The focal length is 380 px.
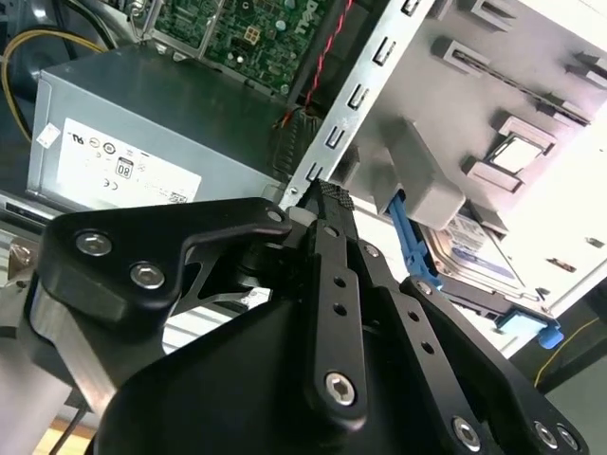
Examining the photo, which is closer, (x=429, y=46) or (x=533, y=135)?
(x=429, y=46)

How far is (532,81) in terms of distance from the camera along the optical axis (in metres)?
0.320

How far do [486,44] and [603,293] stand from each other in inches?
61.65

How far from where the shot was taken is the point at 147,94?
223mm

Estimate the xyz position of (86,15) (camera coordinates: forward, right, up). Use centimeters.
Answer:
(29.6, -17.1, 16.8)

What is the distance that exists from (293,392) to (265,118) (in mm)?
244

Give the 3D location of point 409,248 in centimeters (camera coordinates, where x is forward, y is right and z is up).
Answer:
(28.6, 8.2, -1.8)

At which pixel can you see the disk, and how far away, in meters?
(479, 251), 0.304 meters

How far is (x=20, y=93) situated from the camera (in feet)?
1.089

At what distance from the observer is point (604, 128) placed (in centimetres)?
34.8

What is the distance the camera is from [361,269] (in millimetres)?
115

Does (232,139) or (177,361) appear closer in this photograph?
(177,361)

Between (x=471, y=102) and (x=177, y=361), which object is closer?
(x=177, y=361)

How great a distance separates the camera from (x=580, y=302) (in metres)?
1.508

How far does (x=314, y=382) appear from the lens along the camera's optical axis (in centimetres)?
6.2

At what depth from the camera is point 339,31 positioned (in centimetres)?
16.8

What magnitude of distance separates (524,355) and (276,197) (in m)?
1.886

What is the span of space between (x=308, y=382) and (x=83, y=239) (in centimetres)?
5.1
